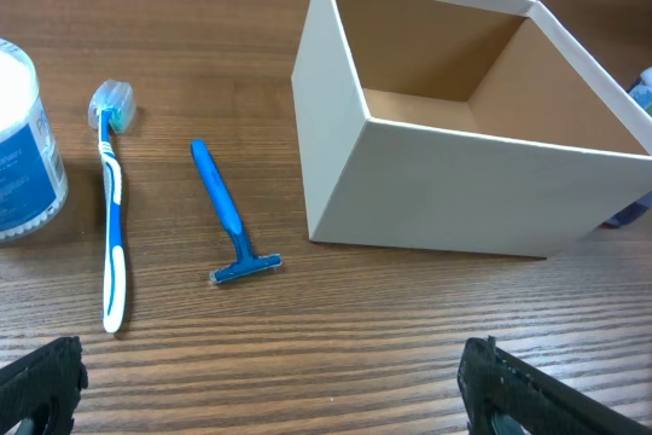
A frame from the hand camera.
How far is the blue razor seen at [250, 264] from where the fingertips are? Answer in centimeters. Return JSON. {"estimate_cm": 13.8}
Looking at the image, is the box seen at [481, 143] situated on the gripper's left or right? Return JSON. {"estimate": "right"}
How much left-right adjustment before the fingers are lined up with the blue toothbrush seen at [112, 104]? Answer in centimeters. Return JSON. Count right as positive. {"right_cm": -11.4}
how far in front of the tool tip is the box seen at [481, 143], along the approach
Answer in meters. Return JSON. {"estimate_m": 0.126}
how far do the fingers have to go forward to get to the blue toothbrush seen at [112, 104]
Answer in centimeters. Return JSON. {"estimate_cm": 21.3}
